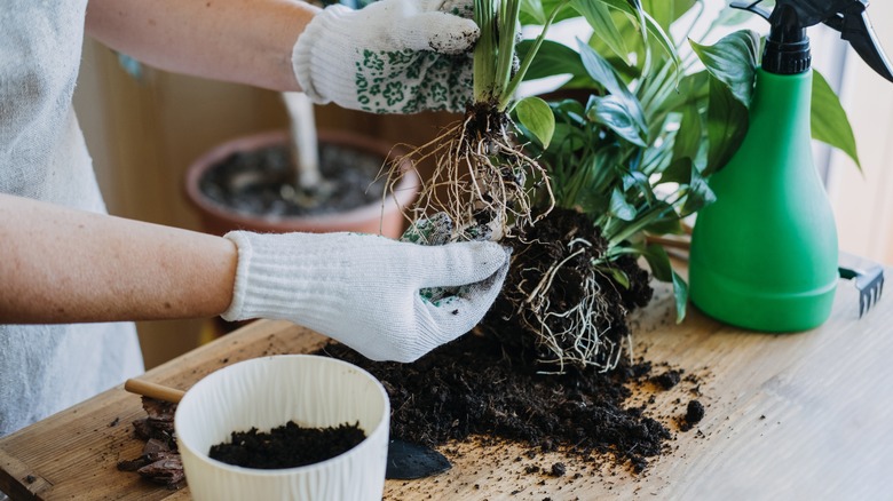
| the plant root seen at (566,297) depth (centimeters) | 100 |
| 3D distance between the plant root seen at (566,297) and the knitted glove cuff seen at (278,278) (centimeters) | 25 |
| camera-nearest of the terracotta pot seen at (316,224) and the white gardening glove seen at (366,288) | white gardening glove |
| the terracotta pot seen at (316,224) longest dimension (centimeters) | 28 |
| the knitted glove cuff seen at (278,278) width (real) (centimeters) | 7 |
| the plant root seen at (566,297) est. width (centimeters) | 12 |
